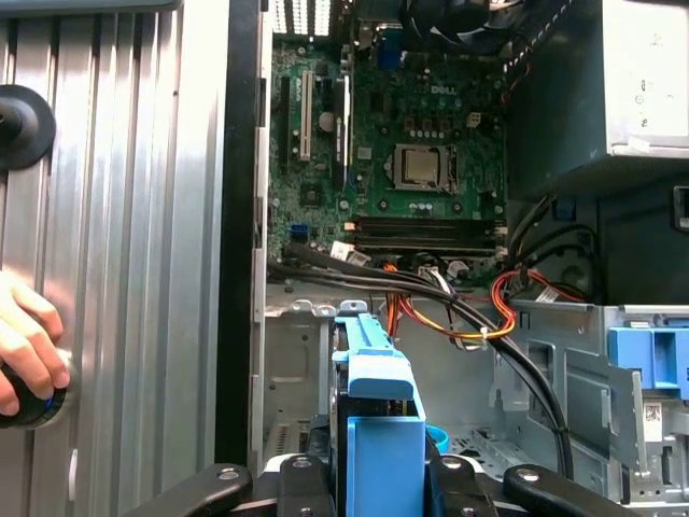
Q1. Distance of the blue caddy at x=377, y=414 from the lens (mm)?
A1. Approximately 118 mm.

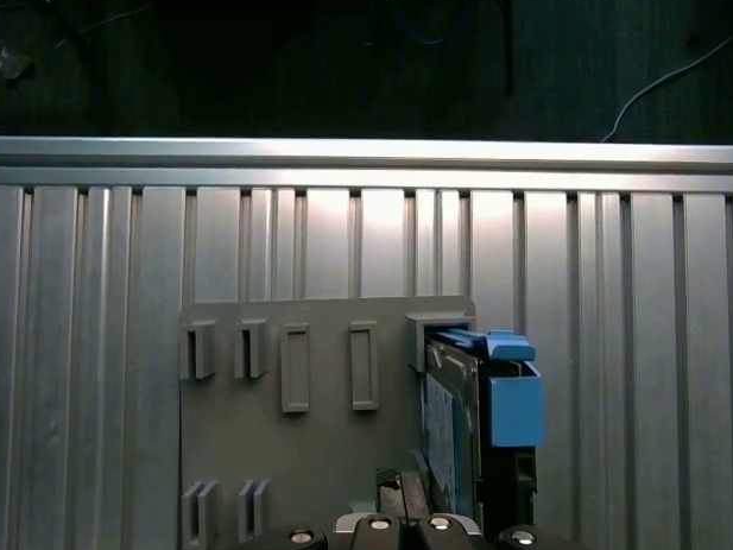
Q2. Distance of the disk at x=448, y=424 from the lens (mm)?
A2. Approximately 234 mm.

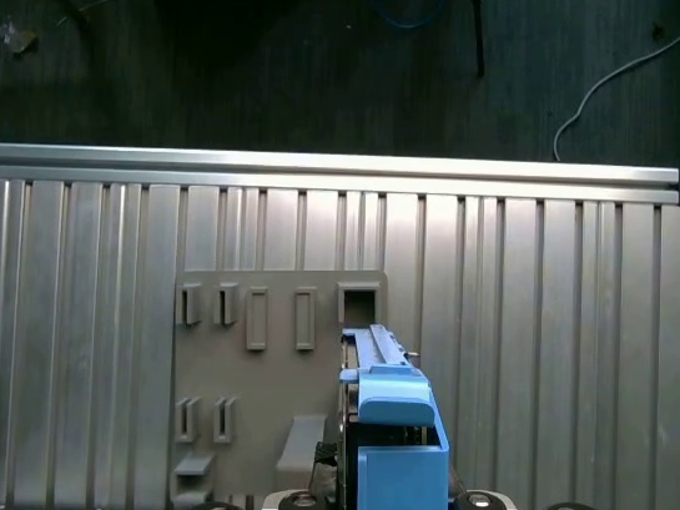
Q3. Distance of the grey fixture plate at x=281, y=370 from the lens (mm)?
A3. Approximately 483 mm.

